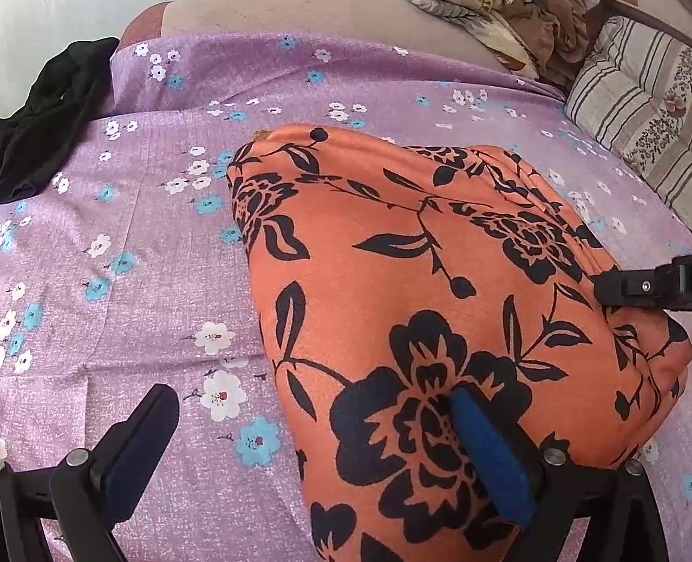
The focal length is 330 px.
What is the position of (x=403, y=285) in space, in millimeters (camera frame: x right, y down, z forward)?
(21, 1, 122)

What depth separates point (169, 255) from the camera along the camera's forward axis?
0.21 metres

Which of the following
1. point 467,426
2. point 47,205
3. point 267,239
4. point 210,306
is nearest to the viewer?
point 467,426

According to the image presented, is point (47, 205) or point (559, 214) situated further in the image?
point (47, 205)

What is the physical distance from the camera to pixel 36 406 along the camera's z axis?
0.12 metres

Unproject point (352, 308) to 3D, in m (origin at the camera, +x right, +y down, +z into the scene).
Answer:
(0.002, 0.009, 0.111)

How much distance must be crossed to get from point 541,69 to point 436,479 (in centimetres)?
72.9

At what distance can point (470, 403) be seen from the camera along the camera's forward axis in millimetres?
94

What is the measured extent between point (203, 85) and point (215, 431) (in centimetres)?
46.5

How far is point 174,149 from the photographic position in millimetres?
310

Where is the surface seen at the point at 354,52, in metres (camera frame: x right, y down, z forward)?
(0.022, -0.334, 0.403)

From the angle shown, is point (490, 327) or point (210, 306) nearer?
point (490, 327)

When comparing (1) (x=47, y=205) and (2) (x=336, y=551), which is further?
(1) (x=47, y=205)

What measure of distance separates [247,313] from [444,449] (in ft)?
0.43

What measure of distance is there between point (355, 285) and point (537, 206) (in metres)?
0.16

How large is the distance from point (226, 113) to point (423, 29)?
0.36 meters

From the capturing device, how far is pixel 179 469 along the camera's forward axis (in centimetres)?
11.8

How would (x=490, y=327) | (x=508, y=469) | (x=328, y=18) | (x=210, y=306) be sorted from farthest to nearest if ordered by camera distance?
(x=328, y=18) > (x=210, y=306) > (x=490, y=327) > (x=508, y=469)

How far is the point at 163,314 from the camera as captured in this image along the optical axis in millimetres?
175

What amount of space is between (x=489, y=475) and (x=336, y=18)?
0.56 meters

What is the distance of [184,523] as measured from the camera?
0.10 meters

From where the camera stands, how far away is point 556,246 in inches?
6.42

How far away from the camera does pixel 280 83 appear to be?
1.359ft
